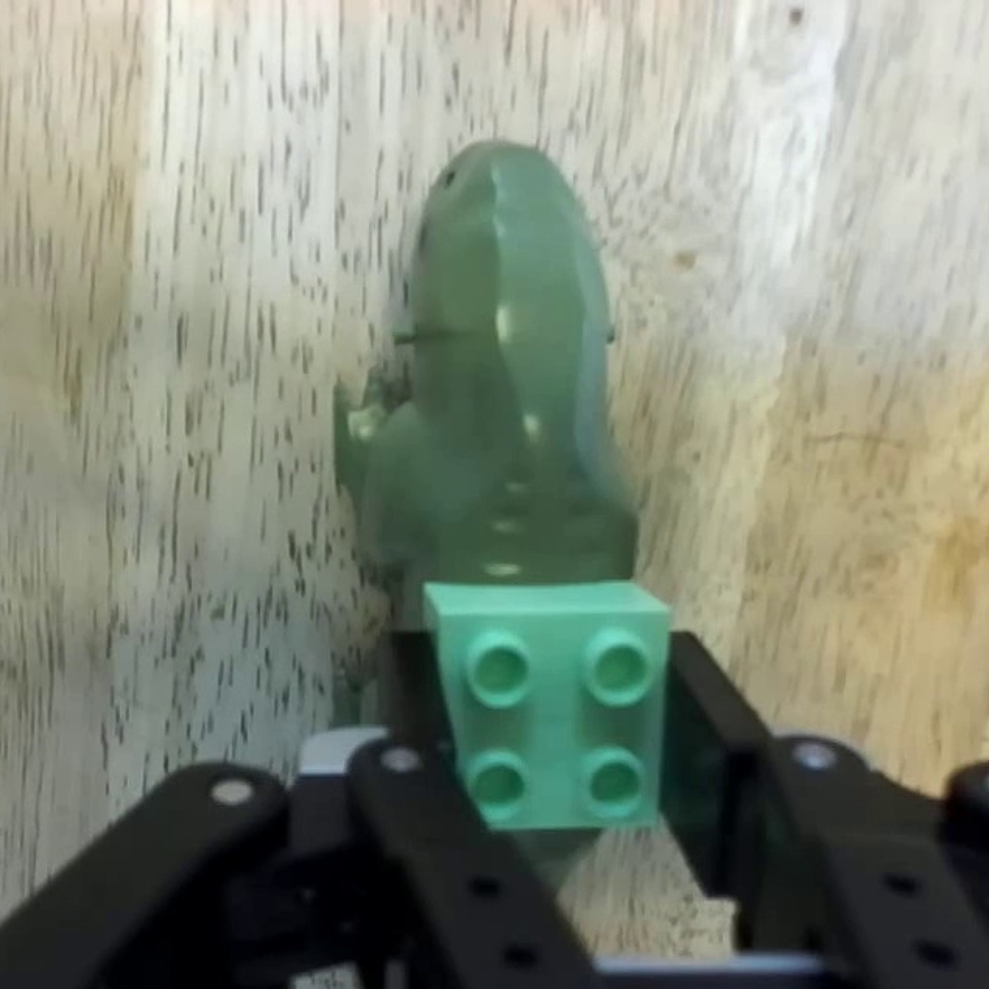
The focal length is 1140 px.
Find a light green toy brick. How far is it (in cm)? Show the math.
Pixel: (549, 648)
Opposite edges: (547, 586), (549, 828)
Apparent size = √((549 - 547)² + (828 - 586)²) = 242 px
Actual size ≈ 3.4 cm
Distance = focal length × actual size / apparent size = 1140 × 3.4 / 242 = 16.0 cm
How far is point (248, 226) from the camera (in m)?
0.204
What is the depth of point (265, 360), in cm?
21.0
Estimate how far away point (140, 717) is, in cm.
22.3
